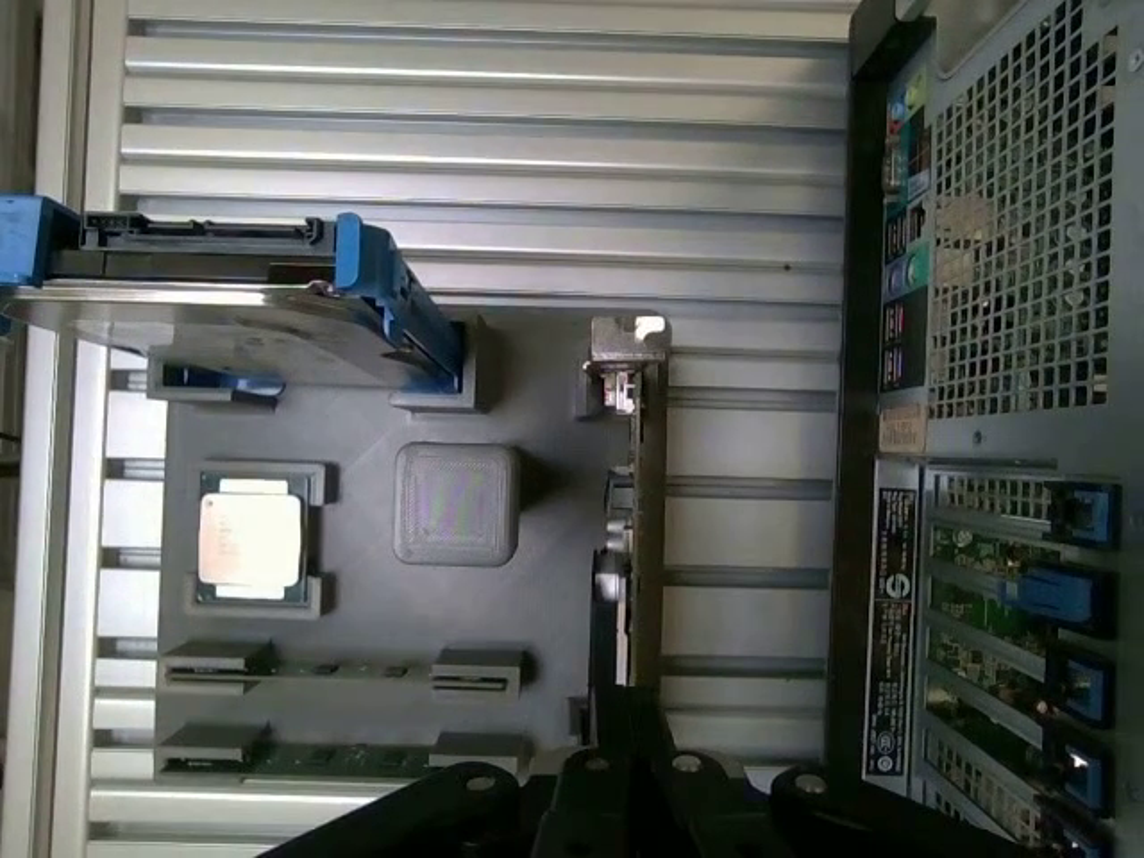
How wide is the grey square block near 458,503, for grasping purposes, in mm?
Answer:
29 millimeters.
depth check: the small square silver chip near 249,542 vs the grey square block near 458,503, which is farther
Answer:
The small square silver chip.
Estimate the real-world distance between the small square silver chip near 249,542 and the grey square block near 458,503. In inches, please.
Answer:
6.5 inches.
